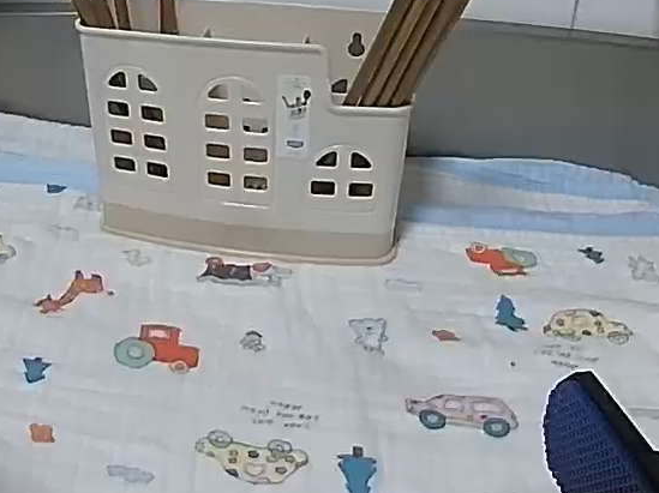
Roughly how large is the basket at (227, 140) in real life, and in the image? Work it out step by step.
Actual size ≈ 19.0 cm
Edge pixels: (91, 124), (406, 137)
Size in pixels = sqrt((406 - 91)^2 + (137 - 124)^2) = 315 px
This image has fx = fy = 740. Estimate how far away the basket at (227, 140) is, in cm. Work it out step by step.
Depth = focal length * actual size / size in pixels = 740 * 19.0 / 315 = 44.6 cm
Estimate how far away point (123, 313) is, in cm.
41.4
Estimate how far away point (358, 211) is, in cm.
43.9
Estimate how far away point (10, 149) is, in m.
0.559
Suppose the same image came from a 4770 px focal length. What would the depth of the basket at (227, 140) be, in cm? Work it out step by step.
Depth = focal length * actual size / size in pixels = 4770 * 19.0 / 315 = 287.7 cm
